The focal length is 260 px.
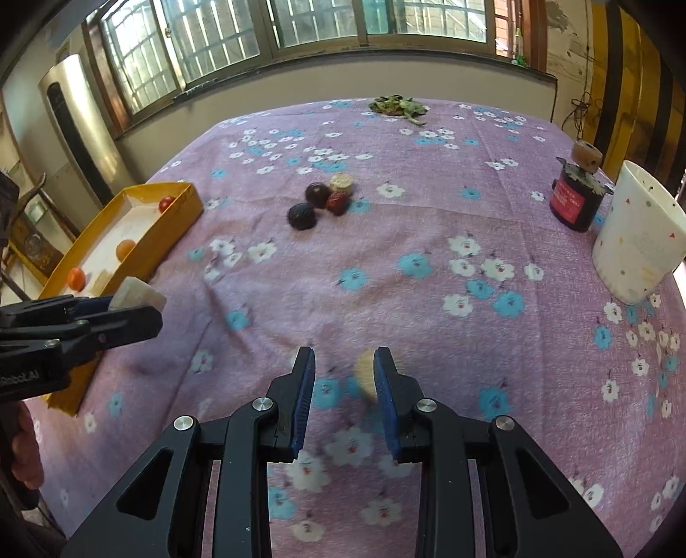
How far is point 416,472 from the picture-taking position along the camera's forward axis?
111mm

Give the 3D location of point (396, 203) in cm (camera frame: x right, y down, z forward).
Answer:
(5.4, -8.0, 24.0)

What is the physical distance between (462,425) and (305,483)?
9.7cm

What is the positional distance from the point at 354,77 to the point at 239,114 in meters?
0.646

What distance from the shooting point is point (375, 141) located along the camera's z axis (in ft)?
1.107

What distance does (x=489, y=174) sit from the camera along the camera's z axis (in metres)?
0.259

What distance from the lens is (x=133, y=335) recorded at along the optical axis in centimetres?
10.4

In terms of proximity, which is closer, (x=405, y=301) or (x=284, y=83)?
(x=405, y=301)

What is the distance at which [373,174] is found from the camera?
11.00 inches

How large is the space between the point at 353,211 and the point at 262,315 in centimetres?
12.7

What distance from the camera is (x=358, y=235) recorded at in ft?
0.722

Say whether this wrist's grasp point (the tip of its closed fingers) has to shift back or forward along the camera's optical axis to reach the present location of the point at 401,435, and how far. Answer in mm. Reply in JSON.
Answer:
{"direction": "back", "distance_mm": 61}

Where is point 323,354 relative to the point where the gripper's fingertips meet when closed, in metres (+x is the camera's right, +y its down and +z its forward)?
(-0.012, 0.006, 0.031)

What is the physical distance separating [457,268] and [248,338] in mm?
162

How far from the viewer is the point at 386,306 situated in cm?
17.6

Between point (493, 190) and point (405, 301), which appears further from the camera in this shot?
point (493, 190)

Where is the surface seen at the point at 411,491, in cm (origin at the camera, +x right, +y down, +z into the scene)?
(3.7, 10.8, 10.5)

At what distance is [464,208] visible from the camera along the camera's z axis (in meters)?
0.226

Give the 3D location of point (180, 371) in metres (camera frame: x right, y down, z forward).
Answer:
(-0.121, 0.064, 0.165)

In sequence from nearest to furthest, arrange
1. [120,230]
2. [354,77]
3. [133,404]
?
[133,404] < [120,230] < [354,77]

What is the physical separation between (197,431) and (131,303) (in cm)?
9.5

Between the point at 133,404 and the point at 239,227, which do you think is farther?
the point at 239,227

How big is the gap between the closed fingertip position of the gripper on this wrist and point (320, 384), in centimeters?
3.2

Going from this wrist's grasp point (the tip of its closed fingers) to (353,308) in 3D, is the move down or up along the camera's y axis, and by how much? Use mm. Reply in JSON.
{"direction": "up", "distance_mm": 21}

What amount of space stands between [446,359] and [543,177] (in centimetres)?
29.8

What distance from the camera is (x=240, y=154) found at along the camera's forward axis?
15.23 inches

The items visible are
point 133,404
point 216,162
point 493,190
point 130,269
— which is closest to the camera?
point 133,404
